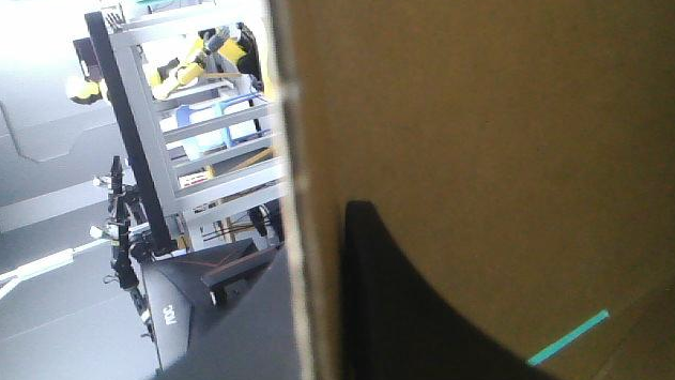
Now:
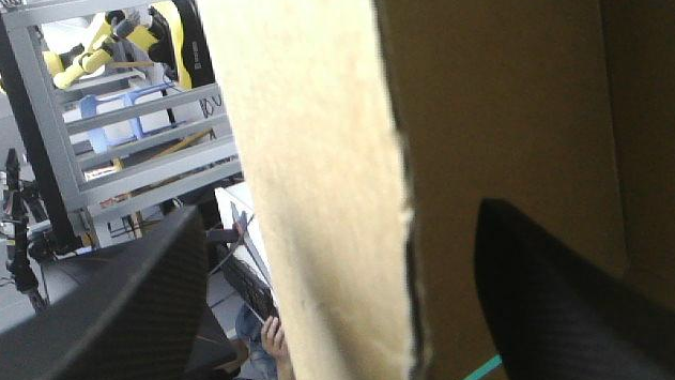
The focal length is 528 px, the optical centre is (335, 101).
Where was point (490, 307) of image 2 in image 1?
on the gripper
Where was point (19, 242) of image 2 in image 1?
[123, 243]
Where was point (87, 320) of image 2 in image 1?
on the gripper
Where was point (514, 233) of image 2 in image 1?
on the gripper
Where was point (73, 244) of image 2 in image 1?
[169, 247]
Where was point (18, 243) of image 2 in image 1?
[122, 244]
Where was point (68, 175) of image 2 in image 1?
[166, 181]
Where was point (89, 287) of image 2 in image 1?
on the gripper
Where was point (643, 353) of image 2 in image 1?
on the gripper
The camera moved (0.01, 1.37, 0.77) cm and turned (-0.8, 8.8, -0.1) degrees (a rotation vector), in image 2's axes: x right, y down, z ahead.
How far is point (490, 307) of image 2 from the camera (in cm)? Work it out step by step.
In image 1: it moves with the camera, so can't triangulate
Estimated depth ≈ 10.9 cm
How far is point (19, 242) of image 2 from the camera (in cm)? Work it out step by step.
In image 1: (123, 243)
Lens distortion: small
Corrected for the turn = (123, 243) rotated by (0.8, -8.8, 0.1) degrees = (23, 245)
Parallax in x = 23 − 19 = 4 px, too small to triangulate
Estimated depth ≈ 181.7 cm
